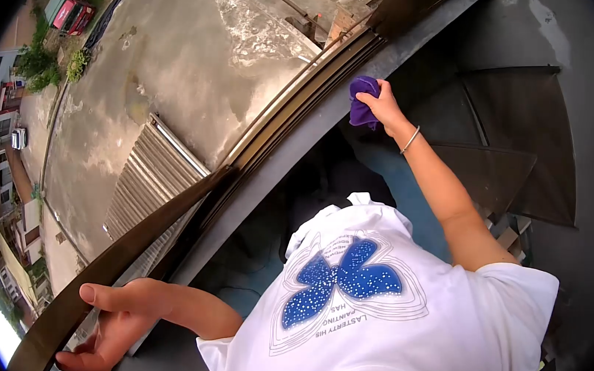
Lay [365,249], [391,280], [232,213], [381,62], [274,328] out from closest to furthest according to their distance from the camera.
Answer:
[391,280] < [274,328] < [365,249] < [381,62] < [232,213]

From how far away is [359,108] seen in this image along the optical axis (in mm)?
448

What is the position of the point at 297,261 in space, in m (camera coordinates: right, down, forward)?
(-0.001, 0.115, 0.334)

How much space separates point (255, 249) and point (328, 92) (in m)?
1.09

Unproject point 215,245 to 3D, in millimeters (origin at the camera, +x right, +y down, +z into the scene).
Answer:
(-272, 194, 701)

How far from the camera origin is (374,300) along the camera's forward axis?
19.4 centimetres

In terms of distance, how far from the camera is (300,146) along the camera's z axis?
0.62 metres

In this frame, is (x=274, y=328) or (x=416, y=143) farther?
(x=416, y=143)

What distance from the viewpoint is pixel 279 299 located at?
267 millimetres

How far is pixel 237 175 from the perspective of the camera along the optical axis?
62.4cm

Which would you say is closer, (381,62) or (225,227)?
(381,62)

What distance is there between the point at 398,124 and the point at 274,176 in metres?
0.37

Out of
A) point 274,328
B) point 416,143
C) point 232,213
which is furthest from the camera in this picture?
point 232,213

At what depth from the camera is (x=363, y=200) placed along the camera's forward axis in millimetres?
461

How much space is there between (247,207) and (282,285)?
15.70 inches

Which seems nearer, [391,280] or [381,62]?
[391,280]

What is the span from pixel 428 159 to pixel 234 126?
455.4 cm

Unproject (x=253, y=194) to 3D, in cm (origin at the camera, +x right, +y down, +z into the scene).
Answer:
(-12.6, 2.5, 65.2)

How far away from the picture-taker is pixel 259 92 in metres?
4.34

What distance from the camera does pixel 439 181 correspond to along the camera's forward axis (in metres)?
0.34

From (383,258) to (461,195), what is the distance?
195mm

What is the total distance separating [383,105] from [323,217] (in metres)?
0.25

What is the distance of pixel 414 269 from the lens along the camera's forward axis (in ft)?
0.68
